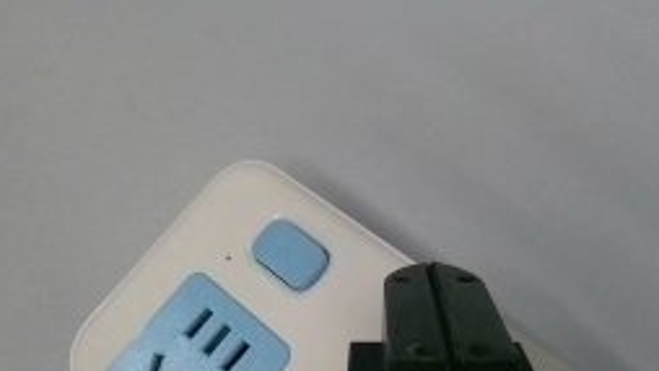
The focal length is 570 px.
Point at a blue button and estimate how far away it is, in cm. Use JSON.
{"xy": [289, 255], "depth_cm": 12.9}
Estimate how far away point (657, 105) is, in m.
0.156
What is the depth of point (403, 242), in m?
0.158
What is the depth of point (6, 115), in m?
0.208
